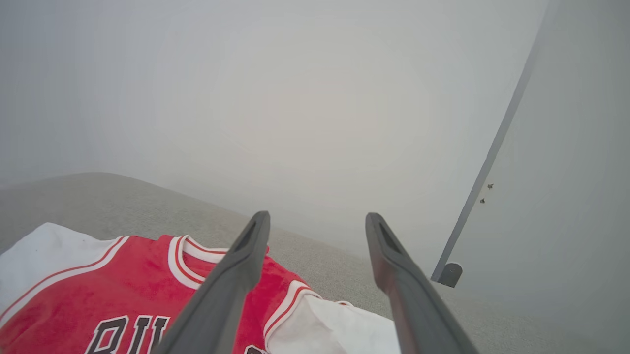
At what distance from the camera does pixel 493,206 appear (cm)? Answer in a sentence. From the lens, pixel 493,206 is about 55.1 cm away.
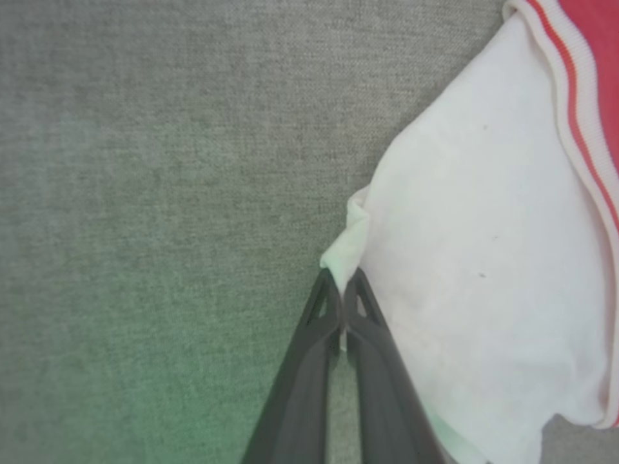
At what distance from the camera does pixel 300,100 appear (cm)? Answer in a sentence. From the lens, pixel 300,100 is about 9.7 cm away.
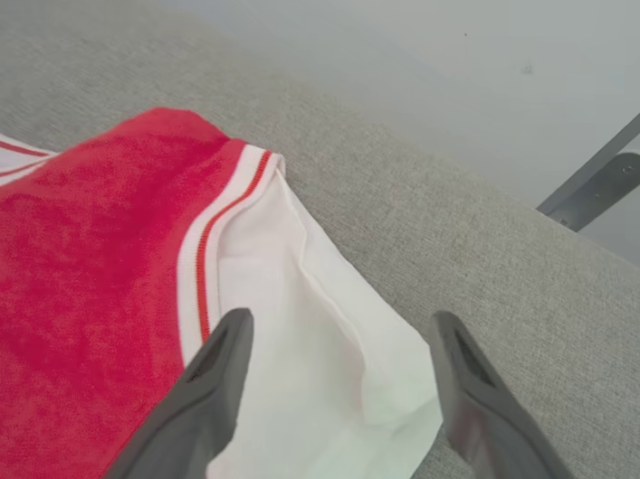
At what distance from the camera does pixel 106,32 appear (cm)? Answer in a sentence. From the lens, pixel 106,32 is about 28.3 cm away.
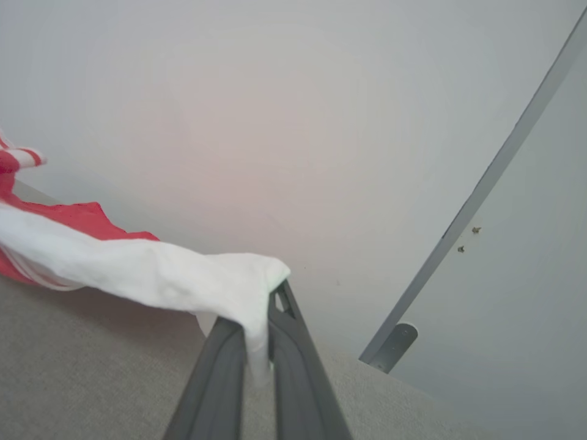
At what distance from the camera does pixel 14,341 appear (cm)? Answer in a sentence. From the lens, pixel 14,341 is about 23.1 cm away.
